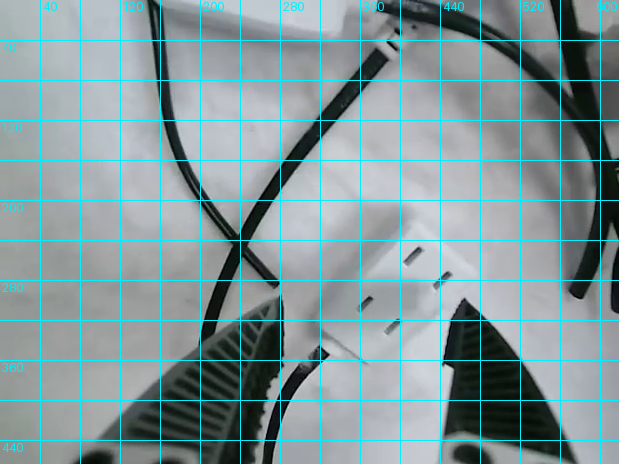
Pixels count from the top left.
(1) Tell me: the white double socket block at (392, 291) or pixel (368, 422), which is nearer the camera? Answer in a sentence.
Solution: Of the white double socket block at (392, 291) and pixel (368, 422), the one in front from the camera's view is the white double socket block at (392, 291).
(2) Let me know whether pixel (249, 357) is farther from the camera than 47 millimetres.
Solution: yes
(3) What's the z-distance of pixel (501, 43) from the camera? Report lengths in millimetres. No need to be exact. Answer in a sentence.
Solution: The distance between the lens and pixel (501, 43) is 117 millimetres.
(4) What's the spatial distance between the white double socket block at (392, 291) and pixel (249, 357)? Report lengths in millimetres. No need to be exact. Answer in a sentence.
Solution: Going straight from the white double socket block at (392, 291) to pixel (249, 357) covers 67 millimetres.
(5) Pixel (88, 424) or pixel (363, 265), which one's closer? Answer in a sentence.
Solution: Of the two, pixel (363, 265) and pixel (88, 424), the one nearest the camera is pixel (363, 265).
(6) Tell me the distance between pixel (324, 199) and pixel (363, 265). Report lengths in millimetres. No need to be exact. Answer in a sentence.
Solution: Between pixel (324, 199) and pixel (363, 265), the distance is 27 millimetres.
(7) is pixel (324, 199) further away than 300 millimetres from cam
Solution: no
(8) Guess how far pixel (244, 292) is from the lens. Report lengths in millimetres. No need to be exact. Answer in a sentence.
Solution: From where the picture was taken, pixel (244, 292) is about 161 millimetres away.
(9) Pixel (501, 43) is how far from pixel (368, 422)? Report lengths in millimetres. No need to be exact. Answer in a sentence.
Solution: The distance separating pixel (368, 422) and pixel (501, 43) is roughly 143 millimetres.
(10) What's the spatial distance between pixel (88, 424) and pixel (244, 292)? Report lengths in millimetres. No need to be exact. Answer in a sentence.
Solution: From pixel (88, 424) to pixel (244, 292) it is 95 millimetres.
